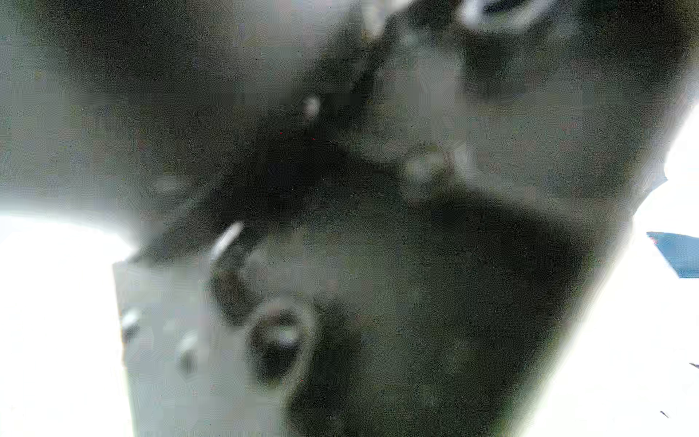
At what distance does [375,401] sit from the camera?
0.02 meters

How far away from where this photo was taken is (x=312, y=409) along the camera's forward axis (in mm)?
27

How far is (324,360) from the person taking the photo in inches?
1.08

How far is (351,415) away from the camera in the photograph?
0.03 m
